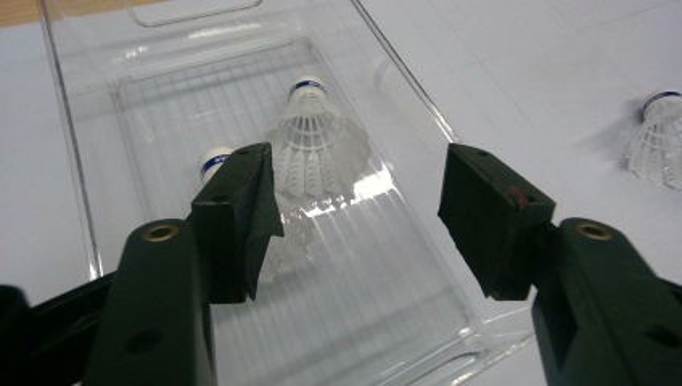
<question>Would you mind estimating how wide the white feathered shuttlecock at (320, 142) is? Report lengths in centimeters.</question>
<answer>5.8</answer>
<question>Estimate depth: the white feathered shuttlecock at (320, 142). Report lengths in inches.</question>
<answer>8.8</answer>
